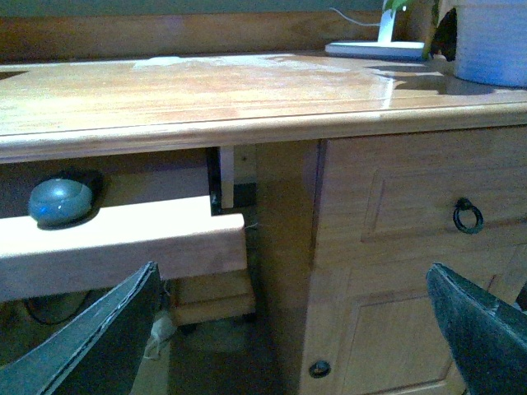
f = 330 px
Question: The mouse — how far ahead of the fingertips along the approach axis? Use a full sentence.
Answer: Only counting the approach direction, the mouse is forward of the fingertip plane by 0.181 metres.

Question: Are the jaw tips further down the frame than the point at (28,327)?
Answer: No.

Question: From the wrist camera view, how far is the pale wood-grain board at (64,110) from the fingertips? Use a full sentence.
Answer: Distance from the claw tips to the pale wood-grain board at (64,110) is estimated at 0.342 metres.

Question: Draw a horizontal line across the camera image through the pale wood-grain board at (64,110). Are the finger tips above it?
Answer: No.

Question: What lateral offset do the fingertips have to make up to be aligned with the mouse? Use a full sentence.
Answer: The lateral shift required before the jaws line up with the mouse is 0.191 metres left.

